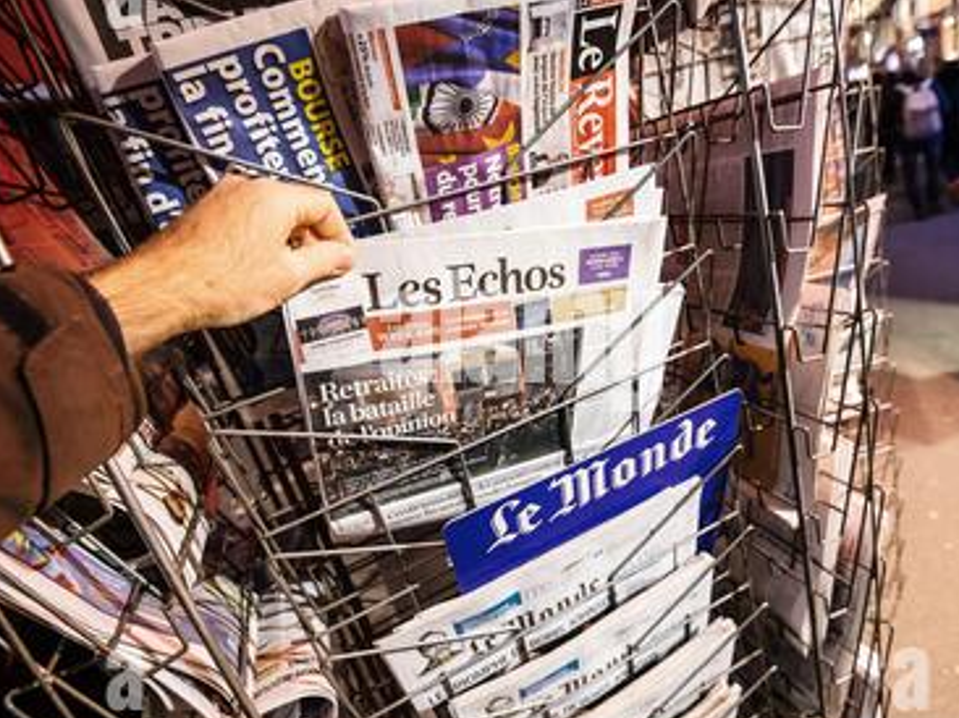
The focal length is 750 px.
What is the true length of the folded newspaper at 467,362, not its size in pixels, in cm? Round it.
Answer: 31 centimeters
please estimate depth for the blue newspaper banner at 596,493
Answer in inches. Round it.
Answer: 25 inches
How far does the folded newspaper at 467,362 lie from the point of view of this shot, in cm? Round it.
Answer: 60 centimeters
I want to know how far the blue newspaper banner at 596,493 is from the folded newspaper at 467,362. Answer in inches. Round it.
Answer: 6 inches
